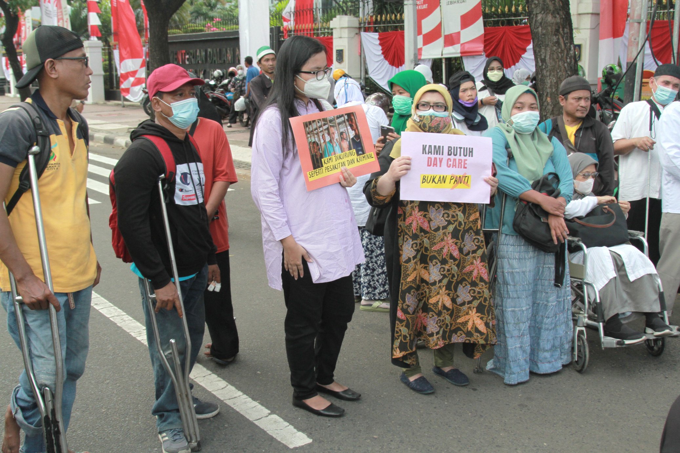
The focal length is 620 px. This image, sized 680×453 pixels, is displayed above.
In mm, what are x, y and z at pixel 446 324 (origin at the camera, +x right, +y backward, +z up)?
(607, -3555, -561)

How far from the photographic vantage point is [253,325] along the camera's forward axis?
4672 mm

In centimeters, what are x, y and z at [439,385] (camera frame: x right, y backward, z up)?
(60, -373, -96)

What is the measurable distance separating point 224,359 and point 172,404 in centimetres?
98

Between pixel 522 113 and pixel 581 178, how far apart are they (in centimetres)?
75

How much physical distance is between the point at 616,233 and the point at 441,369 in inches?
57.2

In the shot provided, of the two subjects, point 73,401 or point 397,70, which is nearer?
point 73,401

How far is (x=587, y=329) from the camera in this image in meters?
4.52

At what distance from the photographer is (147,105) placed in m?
10.4

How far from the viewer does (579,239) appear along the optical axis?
154 inches

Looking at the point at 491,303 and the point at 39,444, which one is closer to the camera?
the point at 39,444

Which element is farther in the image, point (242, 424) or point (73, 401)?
point (242, 424)

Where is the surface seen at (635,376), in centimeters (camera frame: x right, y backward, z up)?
(182, -381, -92)

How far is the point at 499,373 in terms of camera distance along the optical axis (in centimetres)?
383

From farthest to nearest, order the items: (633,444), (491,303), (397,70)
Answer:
(397,70) → (491,303) → (633,444)

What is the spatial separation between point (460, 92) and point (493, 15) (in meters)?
7.97

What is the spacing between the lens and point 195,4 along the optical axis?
4634cm

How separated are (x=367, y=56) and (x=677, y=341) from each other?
1175 centimetres

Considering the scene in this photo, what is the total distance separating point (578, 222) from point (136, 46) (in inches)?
692

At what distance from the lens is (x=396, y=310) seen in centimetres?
361

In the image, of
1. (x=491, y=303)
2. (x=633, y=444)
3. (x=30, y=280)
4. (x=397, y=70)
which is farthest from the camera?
(x=397, y=70)

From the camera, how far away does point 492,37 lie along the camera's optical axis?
12.3m

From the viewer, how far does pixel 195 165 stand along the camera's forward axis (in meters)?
3.00
